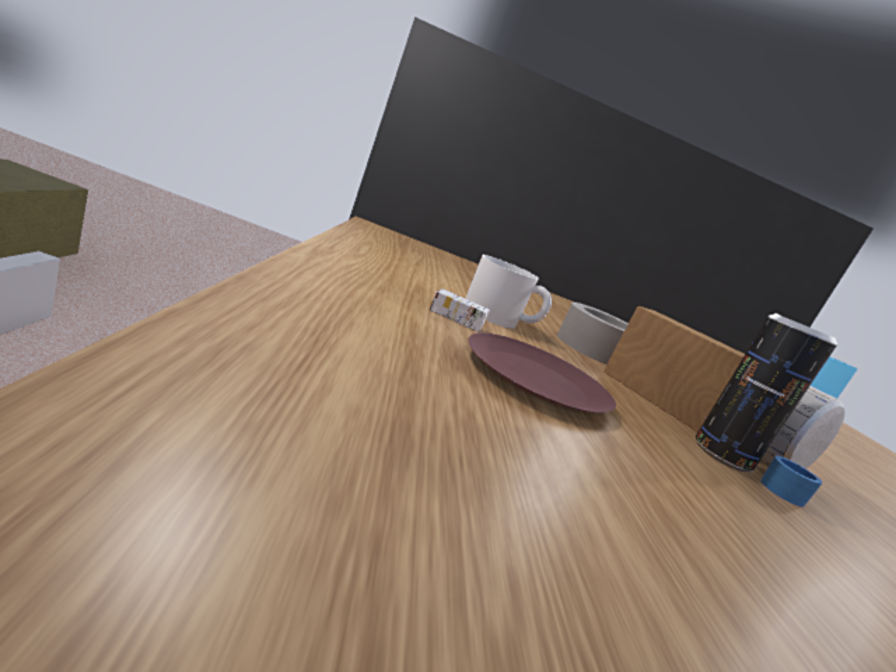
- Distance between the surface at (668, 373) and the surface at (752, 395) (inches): 4.3 inches
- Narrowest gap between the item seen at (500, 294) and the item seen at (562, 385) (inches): 3.3 inches
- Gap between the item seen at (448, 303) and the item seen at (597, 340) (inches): 6.0 inches
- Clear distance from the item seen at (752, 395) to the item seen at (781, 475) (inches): 0.3 inches
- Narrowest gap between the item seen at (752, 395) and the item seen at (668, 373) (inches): 0.4 inches
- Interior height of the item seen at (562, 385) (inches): 0.4 inches
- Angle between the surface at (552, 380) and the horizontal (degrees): 0 deg
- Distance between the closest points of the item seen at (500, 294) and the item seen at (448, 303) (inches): 1.7 inches
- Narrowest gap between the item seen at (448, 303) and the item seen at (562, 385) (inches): 1.1 inches
